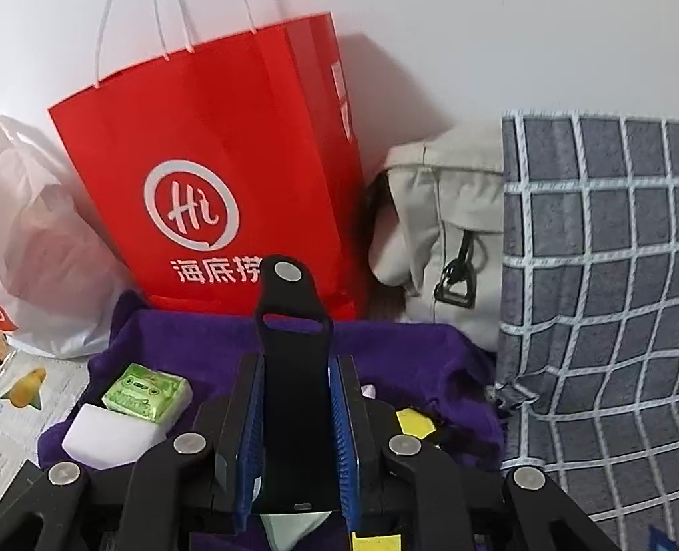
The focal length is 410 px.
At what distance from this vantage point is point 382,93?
35.1cm

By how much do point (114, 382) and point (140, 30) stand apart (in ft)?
1.170

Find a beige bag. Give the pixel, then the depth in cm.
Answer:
(443, 221), 30.1 cm

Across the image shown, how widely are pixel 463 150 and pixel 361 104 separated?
13.6 cm

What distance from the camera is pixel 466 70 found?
325 mm

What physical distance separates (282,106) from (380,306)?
0.223 m

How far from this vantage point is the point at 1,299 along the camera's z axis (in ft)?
1.031

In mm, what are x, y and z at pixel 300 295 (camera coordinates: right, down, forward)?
(-13, 7, 137)

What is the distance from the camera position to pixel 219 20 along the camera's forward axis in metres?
0.319

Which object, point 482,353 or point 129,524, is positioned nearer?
point 129,524

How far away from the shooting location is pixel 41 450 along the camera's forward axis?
0.274 meters

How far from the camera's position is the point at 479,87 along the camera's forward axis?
1.091 ft

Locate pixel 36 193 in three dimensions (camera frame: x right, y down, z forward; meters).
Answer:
(-0.317, -0.085, 0.340)

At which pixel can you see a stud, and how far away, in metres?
(290,341), 0.125 metres

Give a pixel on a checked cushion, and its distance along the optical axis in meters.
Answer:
(636, 288), 0.221 meters

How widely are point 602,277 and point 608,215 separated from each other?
38mm

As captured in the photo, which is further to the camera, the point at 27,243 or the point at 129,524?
the point at 27,243

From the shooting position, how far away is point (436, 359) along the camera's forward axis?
1.012 feet

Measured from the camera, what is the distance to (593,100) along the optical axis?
314 millimetres

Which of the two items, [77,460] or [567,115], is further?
[77,460]
